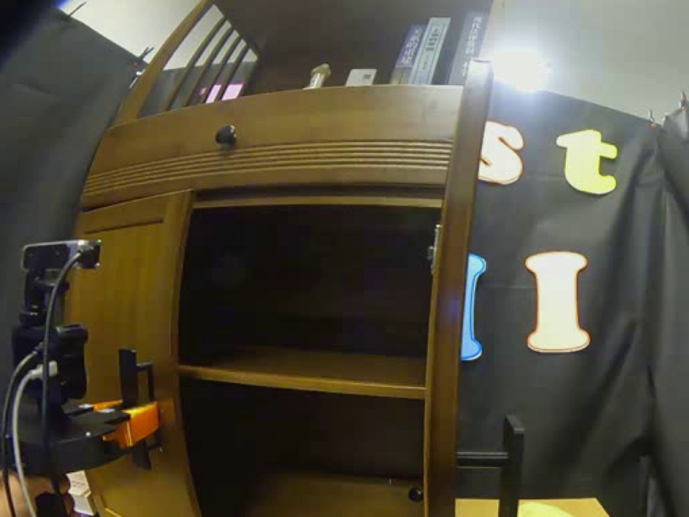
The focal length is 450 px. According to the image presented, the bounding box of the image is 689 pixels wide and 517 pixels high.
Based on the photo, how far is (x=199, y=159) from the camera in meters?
0.534

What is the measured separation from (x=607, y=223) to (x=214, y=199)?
1.132m

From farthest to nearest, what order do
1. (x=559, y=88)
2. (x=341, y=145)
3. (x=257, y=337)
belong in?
(x=559, y=88), (x=257, y=337), (x=341, y=145)

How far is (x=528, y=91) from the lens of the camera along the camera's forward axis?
134.8 cm

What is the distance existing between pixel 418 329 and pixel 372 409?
202 mm

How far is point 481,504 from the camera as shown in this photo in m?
0.788

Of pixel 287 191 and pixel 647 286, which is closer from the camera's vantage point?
pixel 287 191

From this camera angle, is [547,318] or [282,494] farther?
[547,318]

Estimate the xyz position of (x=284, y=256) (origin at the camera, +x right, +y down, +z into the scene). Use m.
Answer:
(-0.115, -0.008, 0.831)

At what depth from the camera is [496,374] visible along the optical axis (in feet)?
3.703

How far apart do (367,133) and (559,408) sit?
1.054 m

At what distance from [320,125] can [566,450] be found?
1184mm

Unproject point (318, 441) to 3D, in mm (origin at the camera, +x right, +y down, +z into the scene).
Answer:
(-75, 397, 806)

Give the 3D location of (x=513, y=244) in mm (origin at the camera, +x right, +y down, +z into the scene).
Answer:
(484, -54, 1198)

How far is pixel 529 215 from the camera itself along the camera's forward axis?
121.0 cm

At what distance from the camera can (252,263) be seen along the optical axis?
840mm

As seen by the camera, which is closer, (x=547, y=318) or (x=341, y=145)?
(x=341, y=145)

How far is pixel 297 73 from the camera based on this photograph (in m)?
0.924

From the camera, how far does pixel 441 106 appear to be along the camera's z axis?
1.533ft

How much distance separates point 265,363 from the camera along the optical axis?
55.7cm

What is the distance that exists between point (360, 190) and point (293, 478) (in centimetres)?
62.4

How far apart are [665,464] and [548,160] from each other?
108.8 cm

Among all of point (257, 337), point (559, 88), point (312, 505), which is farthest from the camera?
point (559, 88)
